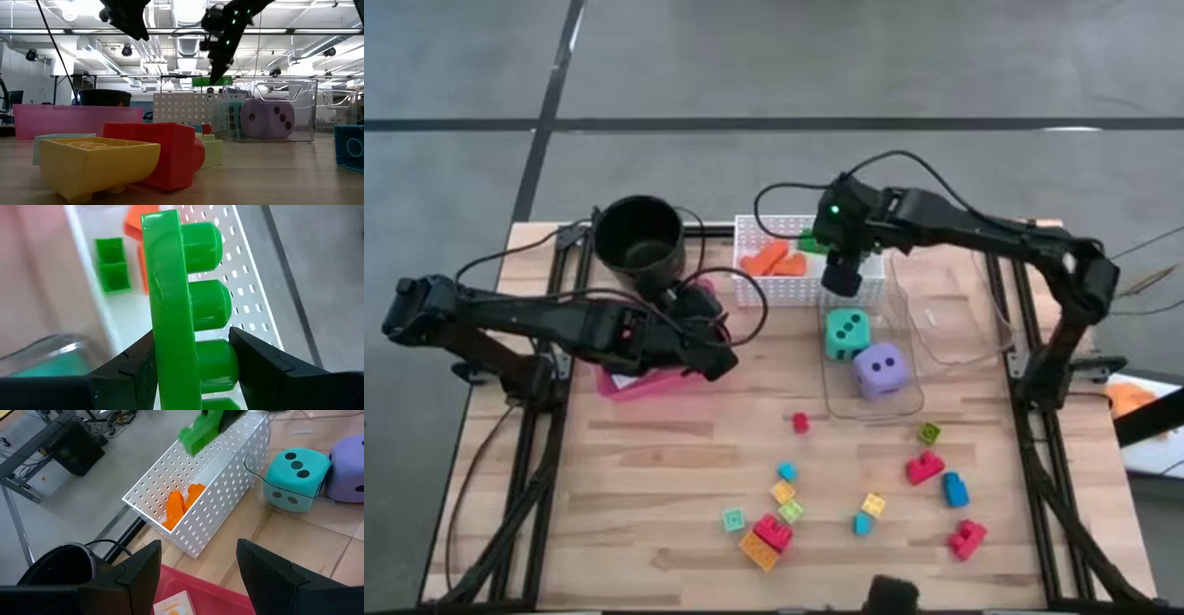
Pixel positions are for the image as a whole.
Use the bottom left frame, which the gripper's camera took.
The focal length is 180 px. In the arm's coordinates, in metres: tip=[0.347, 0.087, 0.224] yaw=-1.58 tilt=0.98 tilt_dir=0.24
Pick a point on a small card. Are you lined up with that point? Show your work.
Small card: at (173, 604)
Spot straight below the gripper: (240, 603)
Gap right in the picture ≈ -0.108 m
Gap up in the picture ≈ 0.002 m
Picture right, in the arm's axes = (cos(yaw), sin(yaw)) = (cos(-1.58), sin(-1.58)) = (-0.009, -1.000)
Picture up, in the arm's axes = (-sin(yaw), cos(yaw)) = (1.000, -0.009)
Move = gap right × picture right + gap up × picture up = -0.108 × (-0.009, -1.000) + 0.002 × (1.000, -0.009) = (0.003, 0.108) m
Goal = tip + move = (0.347, 0.087) + (0.003, 0.108) = (0.350, 0.195) m
Length of the move = √(0.003² + 0.108²) = 0.108 m
Lined up (within 0.02 m)? 0.108 ≥ 0.02, so no
